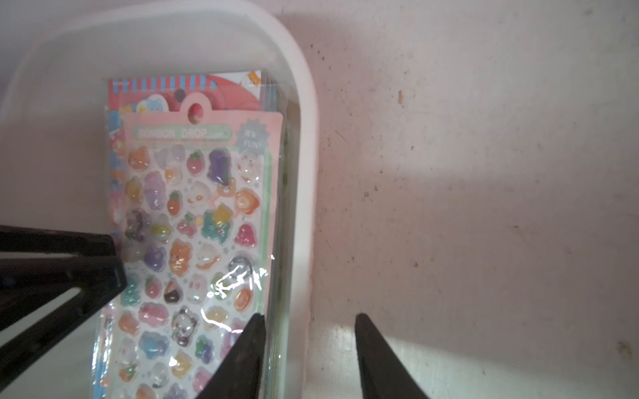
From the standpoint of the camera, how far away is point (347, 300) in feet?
0.44

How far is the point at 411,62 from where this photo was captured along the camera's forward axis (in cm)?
13.1

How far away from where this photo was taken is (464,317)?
0.393 feet

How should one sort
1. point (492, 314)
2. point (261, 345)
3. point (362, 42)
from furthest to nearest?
point (362, 42), point (492, 314), point (261, 345)

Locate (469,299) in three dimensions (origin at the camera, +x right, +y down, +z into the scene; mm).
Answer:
(85, 50, 120)

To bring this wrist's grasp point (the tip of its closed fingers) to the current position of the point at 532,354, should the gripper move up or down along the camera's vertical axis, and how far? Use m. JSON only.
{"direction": "down", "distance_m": 0.022}

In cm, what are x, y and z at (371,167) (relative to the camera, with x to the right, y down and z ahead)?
(3.6, -1.8, 13.3)

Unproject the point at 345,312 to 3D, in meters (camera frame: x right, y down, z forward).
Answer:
(0.021, 0.063, 0.134)

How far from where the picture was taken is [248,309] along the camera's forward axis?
114 mm

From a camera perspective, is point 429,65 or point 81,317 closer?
point 81,317

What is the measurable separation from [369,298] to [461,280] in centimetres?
5.0

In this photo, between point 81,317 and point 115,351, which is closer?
point 81,317

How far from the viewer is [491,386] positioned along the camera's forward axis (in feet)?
0.38

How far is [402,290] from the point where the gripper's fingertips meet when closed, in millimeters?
61

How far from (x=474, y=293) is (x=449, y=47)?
0.13m

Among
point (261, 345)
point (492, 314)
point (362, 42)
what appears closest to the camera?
point (261, 345)

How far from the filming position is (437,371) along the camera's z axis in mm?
122

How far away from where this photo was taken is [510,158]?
0.388ft

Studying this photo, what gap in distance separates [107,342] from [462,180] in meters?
0.22

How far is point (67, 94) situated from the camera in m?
0.13

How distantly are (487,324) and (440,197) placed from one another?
0.07 m

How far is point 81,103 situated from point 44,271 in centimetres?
9.8

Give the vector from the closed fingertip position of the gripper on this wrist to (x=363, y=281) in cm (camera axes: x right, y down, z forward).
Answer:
(3.0, -0.5, 3.7)

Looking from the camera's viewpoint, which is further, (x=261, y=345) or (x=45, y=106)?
(x=45, y=106)

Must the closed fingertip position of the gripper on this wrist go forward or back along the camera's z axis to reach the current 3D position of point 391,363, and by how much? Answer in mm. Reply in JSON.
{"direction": "back", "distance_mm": 28}

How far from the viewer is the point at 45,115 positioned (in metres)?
0.13

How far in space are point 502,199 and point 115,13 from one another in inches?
8.08
